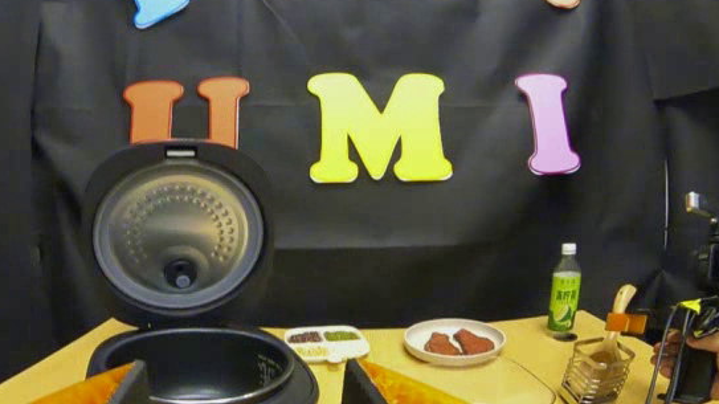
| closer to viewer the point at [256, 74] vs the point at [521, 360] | The point at [521, 360] |
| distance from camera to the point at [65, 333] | 83 cm |
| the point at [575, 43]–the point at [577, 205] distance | 47 cm |
